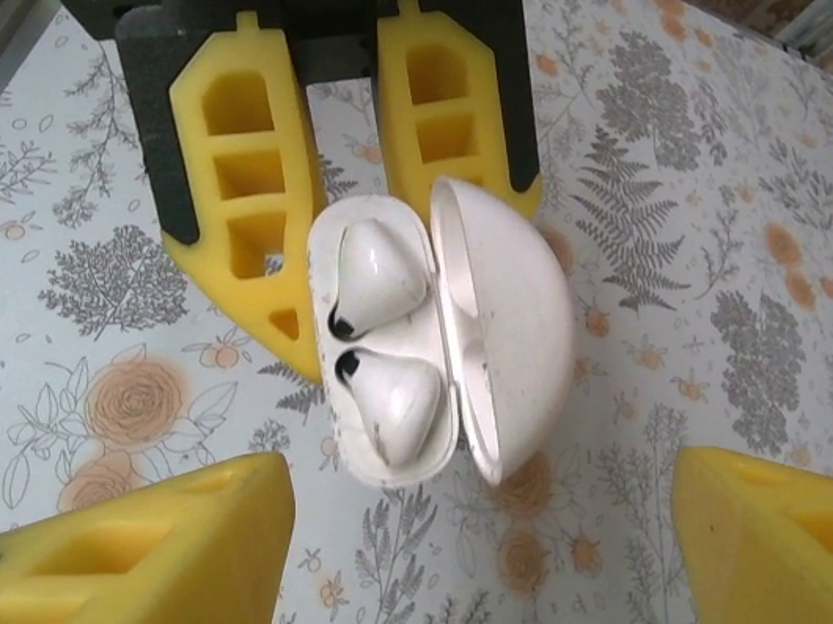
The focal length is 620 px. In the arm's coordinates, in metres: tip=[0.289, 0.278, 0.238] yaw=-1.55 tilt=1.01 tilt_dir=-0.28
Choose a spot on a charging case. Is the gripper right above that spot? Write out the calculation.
Charging case: at (494, 321)
Going straight down, the gripper lands at: (483, 480)
Offset right in the picture ≈ -0.006 m
Offset up in the picture ≈ 0.019 m
Picture right, in the arm's axes = (cos(yaw), sin(yaw)) = (cos(-1.55), sin(-1.55)) = (0.021, -1.000)
Picture up, in the arm's axes = (-sin(yaw), cos(yaw)) = (1.000, 0.021)
Move = offset right × picture right + offset up × picture up = -0.006 × (0.021, -1.000) + 0.019 × (1.000, 0.021) = (0.019, 0.006) m
New position = tip + move = (0.289, 0.278) + (0.019, 0.006) = (0.308, 0.284) m
Length of the move = √(0.019² + 0.006²) = 0.01992 m
Lined up (within 0.02 m)? 0.01992 < 0.02, so yes
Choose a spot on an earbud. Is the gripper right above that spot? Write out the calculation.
Earbud: at (396, 389)
Going straight down, the gripper lands at: (483, 480)
Offset right in the picture ≈ -0.015 m
Offset up in the picture ≈ 0.012 m
Picture right, in the arm's axes = (cos(yaw), sin(yaw)) = (cos(-1.55), sin(-1.55)) = (0.021, -1.000)
Picture up, in the arm's axes = (-sin(yaw), cos(yaw)) = (1.000, 0.021)
Move = offset right × picture right + offset up × picture up = -0.015 × (0.021, -1.000) + 0.012 × (1.000, 0.021) = (0.012, 0.015) m
New position = tip + move = (0.289, 0.278) + (0.012, 0.015) = (0.301, 0.293) m
Length of the move = √(0.012² + 0.015²) = 0.019 m
Lined up (within 0.02 m)? 0.019 < 0.02, so yes
